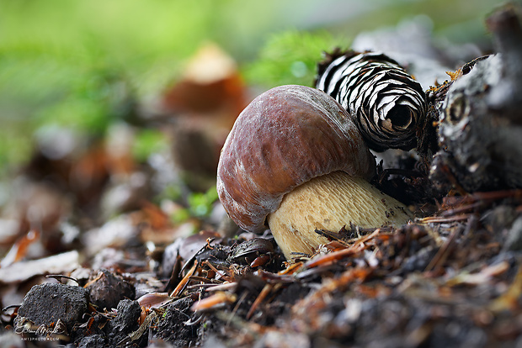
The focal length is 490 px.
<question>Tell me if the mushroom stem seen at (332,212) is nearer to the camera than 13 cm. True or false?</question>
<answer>False.</answer>
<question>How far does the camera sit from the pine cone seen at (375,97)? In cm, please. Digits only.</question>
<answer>20.0</answer>
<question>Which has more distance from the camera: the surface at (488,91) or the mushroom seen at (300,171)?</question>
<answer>mushroom seen at (300,171)</answer>
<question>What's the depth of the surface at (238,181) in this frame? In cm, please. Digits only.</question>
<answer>20.0</answer>
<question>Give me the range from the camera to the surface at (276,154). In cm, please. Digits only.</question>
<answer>19.1</answer>
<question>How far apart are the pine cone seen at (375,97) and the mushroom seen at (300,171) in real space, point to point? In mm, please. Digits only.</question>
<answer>45</answer>
